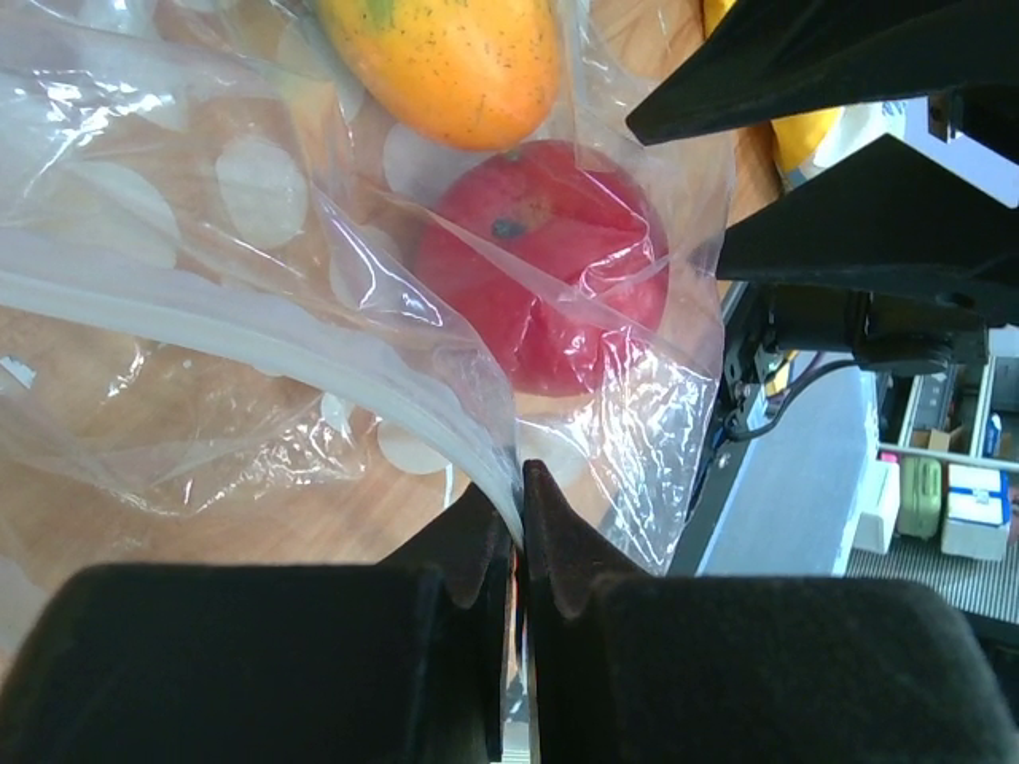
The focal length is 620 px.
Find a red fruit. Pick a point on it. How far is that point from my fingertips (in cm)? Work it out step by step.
Where the fingertips would meet: pixel (516, 465), depth ≈ 14.9 cm
Red fruit: pixel (585, 226), depth ≈ 19.6 cm
Ahead = object depth - fingertip depth = 19.6 - 14.9 = 4.7 cm
Right of the fingertips ≈ 2.1 cm
Down from the fingertips ≈ -6.9 cm
Straight-line distance = sqrt(ahead^2 + right^2 + down^2) = sqrt(4.7^2 + 2.1^2 + (-6.9)^2) = 8.6 cm
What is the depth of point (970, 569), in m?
3.66
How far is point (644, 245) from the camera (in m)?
0.20
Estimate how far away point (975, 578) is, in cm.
359.7
